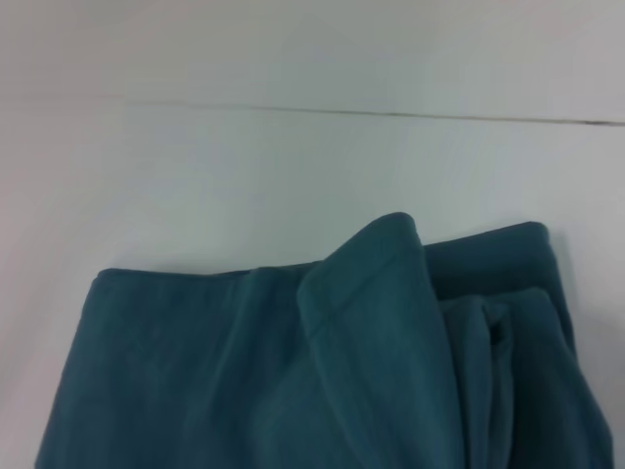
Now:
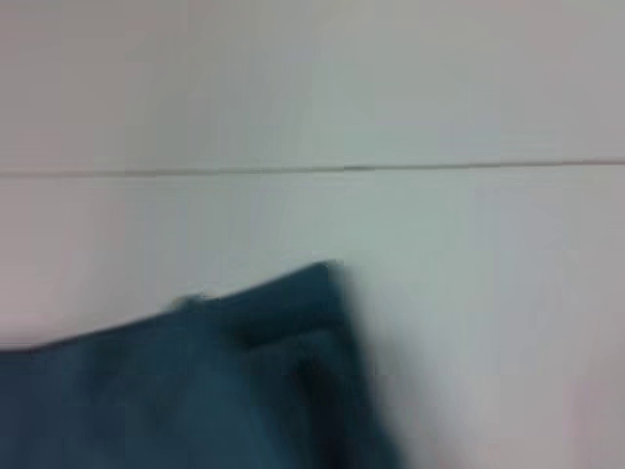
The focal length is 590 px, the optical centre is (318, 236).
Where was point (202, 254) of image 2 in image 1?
[400, 200]
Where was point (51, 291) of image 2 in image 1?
[241, 221]
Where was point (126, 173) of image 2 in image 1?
[320, 110]
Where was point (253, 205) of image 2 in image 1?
[459, 154]
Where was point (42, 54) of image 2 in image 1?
out of view
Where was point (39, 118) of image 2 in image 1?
[231, 50]
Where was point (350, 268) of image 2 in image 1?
[576, 232]
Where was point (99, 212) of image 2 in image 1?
[290, 147]
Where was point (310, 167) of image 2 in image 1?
[528, 118]
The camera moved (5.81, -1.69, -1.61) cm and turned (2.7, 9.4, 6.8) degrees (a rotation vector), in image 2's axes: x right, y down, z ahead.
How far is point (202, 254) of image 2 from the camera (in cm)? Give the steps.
Match in image 1: (400, 200)
Lens distortion: small
Without the rotation = (400, 200) rotated by (-2.7, -9.4, -6.8) degrees = (300, 224)
Parallax in x = 300 - 202 = 98 px
Pixels from centre = 300 - 318 = -18 px
Depth = (focal length × move right - pixels from centre × move ahead) / parallax = (590 × 5.81 - (-18) × (-1.61)) / 98 = (3427.9 - 28.98) / 98 = 3398.92 / 98 = 34.7 cm
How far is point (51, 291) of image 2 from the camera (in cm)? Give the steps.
Match in image 1: (241, 221)
Lens distortion: small
Without the rotation = (241, 221) rotated by (-2.7, -9.4, -6.8) degrees = (140, 264)
Parallax in x = 140 - 51 = 89 px
Pixels from centre = 140 - 318 = -178 px
Depth = (focal length × move right - pixels from centre × move ahead) / parallax = (590 × 5.81 - (-178) × (-1.61)) / 89 = (3427.9 - 286.58) / 89 = 3141.32 / 89 = 35.3 cm
